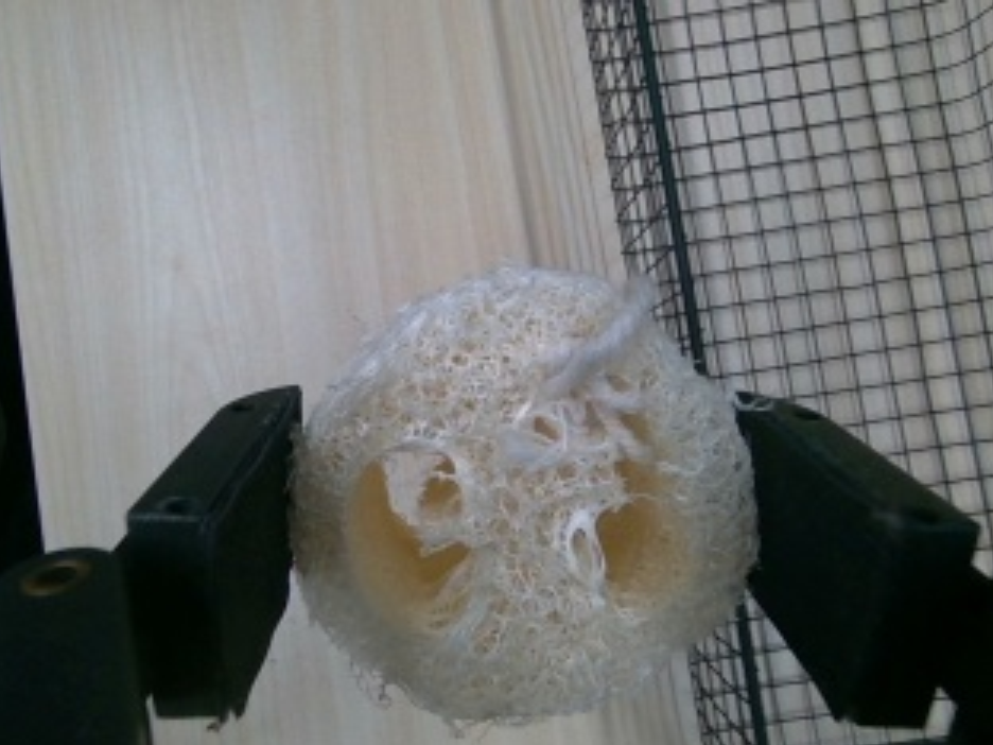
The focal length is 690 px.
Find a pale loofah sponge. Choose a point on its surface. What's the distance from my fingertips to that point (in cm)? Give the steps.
Where the fingertips would meet: at (499, 422), depth: about 11.2 cm
Pale loofah sponge: at (523, 517), depth: about 7.4 cm
Forward = object depth - fingertip depth = 7.4 - 11.2 = -3.8 cm
Right of the fingertips: about 0.0 cm
Down from the fingertips: about 0.8 cm
Distance = sqrt(forward^2 + right^2 + down^2) = sqrt((-3.8)^2 + 0.0^2 + 0.8^2) = 3.9 cm
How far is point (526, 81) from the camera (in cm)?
27.8
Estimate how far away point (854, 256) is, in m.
0.267
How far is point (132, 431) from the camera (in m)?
0.278
